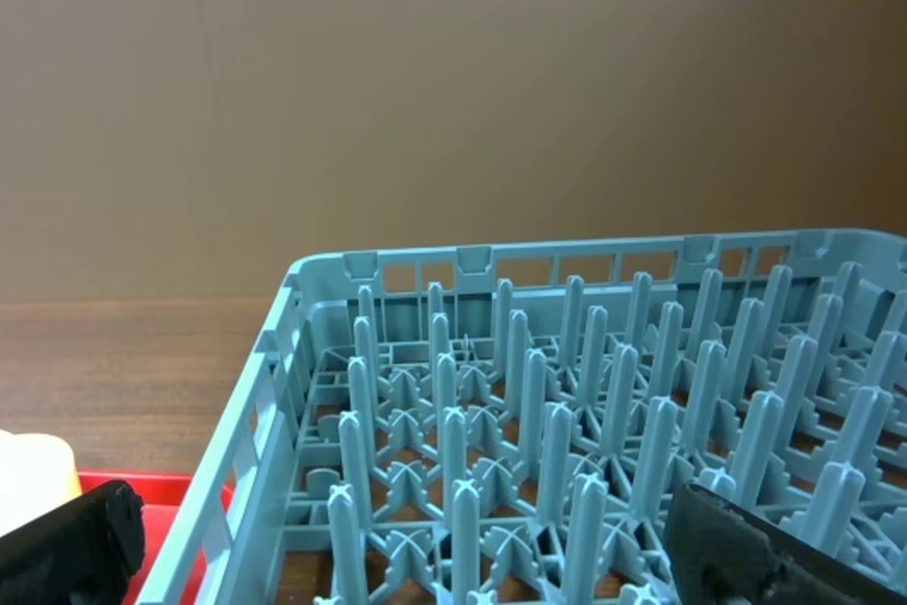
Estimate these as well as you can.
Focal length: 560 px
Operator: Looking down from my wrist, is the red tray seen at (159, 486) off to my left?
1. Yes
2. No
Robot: 1.
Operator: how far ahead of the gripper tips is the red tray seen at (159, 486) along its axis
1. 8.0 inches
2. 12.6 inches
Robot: 1.
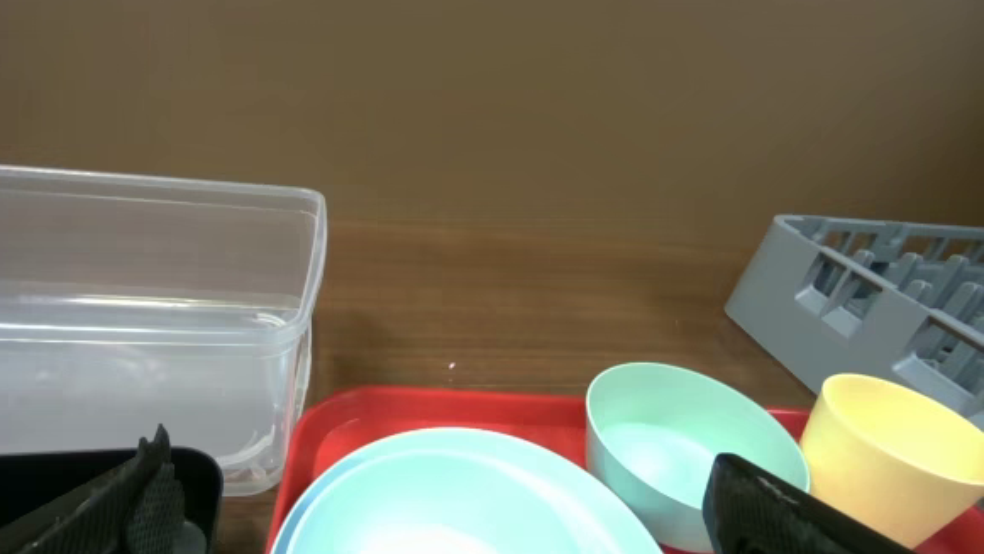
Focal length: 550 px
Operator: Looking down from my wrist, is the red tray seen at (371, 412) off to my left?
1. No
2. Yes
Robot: 2.
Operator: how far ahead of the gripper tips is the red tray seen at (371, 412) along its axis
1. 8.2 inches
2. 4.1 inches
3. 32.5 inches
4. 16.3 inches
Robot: 1.
